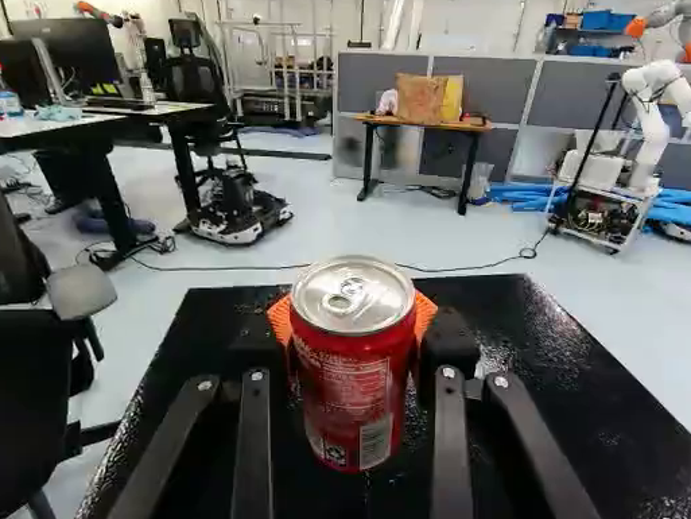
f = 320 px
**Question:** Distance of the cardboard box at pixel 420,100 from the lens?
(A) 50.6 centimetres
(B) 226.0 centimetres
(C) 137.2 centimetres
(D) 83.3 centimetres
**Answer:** B

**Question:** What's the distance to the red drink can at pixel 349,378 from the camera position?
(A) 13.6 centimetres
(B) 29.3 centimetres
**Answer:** A

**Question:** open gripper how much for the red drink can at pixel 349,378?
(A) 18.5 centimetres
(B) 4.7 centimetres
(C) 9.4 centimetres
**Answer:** B

